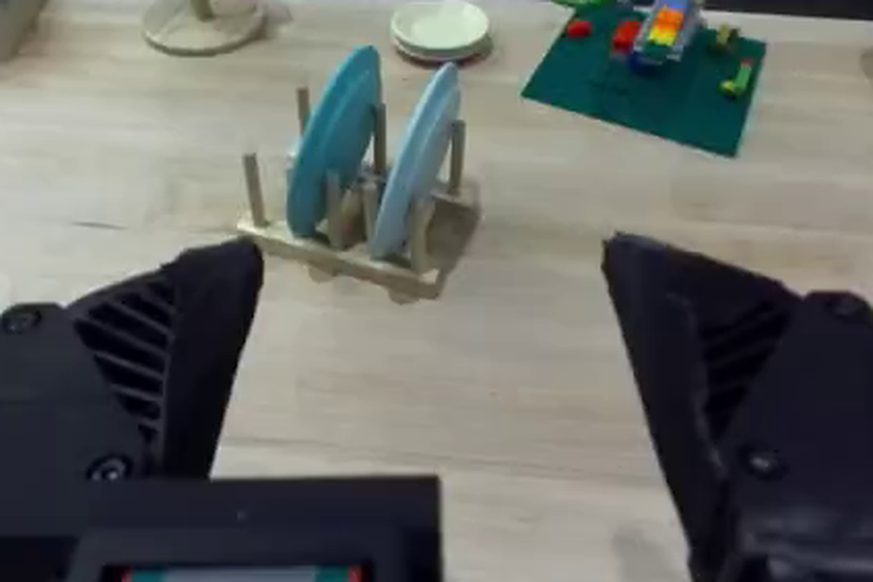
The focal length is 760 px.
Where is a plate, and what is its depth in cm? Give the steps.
Location: (426, 139)
Edge pixels: (384, 256), (453, 64)
Size in the image = sqrt((453 - 384)^2 + (256 - 64)^2) = 204 px
True size: about 11.0 cm
Distance = focal length * true size / size in the image = 760 * 11.0 / 204 = 41.0 cm
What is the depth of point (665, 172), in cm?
51.8
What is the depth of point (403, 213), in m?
0.387
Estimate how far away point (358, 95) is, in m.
0.403
